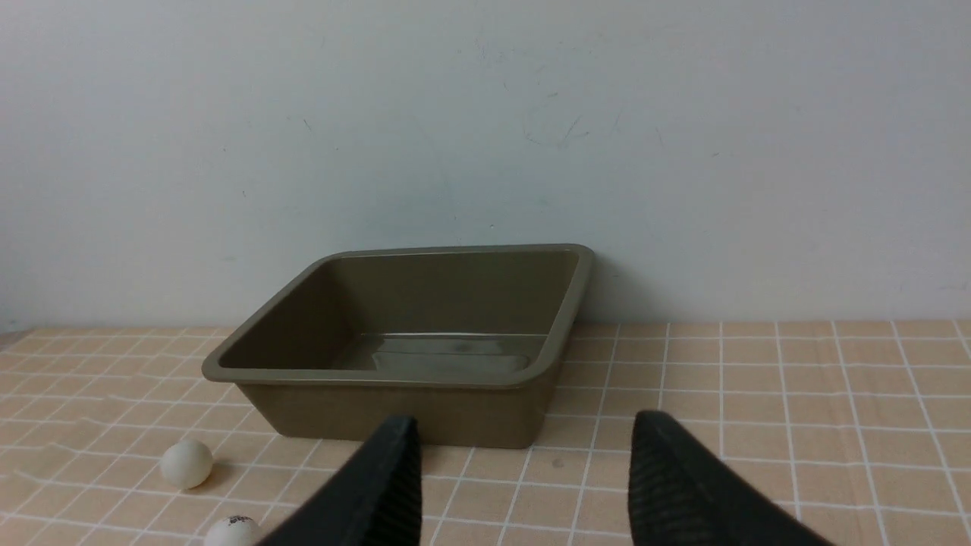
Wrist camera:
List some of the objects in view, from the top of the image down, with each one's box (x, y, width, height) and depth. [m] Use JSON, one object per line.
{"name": "dark brown plastic bin", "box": [203, 244, 390, 204], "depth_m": 0.706}
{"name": "white ball", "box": [159, 439, 54, 50], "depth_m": 0.562}

